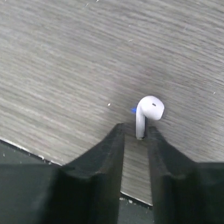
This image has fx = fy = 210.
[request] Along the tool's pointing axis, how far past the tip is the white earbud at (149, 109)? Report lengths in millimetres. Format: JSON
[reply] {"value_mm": 6}
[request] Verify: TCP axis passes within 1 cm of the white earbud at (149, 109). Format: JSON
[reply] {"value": false}
